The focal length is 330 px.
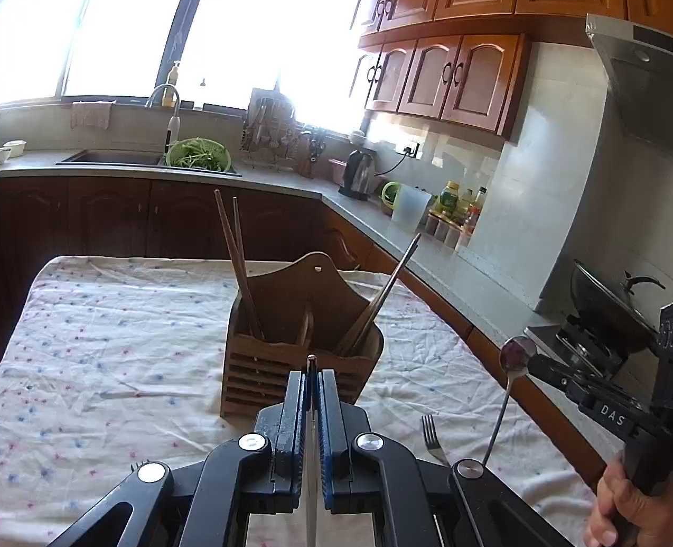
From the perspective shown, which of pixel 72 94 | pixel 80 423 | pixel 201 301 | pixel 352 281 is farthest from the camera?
pixel 72 94

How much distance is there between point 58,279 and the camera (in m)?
0.405

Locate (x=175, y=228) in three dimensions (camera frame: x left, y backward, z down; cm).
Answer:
(64.1, -118.7, -19.1)

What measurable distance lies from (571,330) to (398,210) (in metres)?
0.756

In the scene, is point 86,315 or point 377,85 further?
point 377,85

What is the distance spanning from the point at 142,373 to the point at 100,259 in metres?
0.286

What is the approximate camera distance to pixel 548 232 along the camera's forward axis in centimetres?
82.7

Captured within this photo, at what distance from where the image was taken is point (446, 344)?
2.001 feet

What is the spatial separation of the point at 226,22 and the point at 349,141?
43.43 inches

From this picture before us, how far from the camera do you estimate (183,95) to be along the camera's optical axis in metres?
1.441

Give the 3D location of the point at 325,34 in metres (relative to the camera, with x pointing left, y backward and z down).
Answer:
(0.032, -1.689, -1.541)

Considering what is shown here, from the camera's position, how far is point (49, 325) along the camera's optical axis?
319 millimetres

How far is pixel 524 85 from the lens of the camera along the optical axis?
855 mm

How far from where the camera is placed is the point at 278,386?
1.021 feet

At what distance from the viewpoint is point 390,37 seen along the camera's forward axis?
4.434 ft

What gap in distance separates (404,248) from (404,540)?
0.960 m

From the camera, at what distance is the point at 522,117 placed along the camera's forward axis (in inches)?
34.90

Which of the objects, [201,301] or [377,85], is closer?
[201,301]

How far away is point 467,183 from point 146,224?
1.378 metres

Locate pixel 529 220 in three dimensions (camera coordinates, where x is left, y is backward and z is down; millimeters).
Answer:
(-608, -887, -175)

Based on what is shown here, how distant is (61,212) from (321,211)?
1098 mm

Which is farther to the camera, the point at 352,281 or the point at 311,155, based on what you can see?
the point at 311,155

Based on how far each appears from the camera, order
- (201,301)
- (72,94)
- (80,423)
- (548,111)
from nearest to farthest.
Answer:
(80,423), (201,301), (548,111), (72,94)
